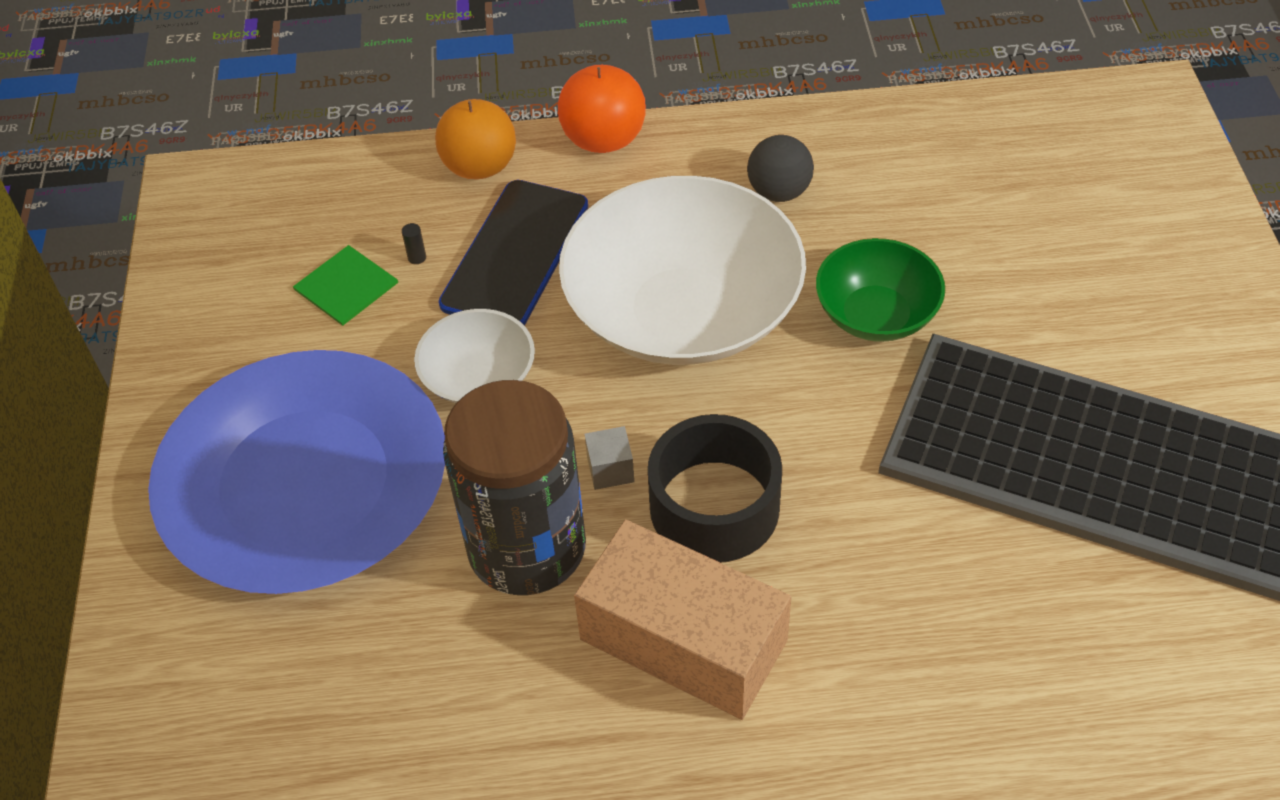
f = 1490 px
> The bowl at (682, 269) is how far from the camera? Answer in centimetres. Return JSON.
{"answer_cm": 117.4}
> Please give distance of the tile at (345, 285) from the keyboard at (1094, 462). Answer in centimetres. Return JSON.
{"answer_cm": 58.2}
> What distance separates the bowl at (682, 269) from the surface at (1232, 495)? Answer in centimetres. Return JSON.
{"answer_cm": 43.7}
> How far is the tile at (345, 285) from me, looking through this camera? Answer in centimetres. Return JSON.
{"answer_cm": 117.7}
